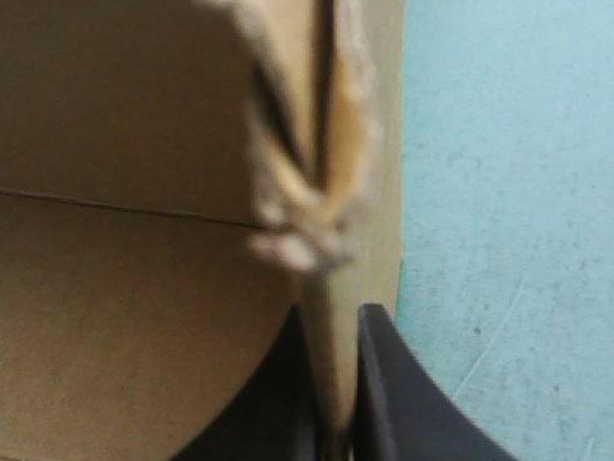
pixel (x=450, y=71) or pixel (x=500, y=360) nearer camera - pixel (x=500, y=360)
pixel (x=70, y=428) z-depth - 8.2 inches
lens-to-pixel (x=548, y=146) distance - 10.1 inches
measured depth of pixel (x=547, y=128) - 10.3 inches
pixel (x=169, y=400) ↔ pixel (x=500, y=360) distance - 4.4 inches
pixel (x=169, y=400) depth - 8.1 inches
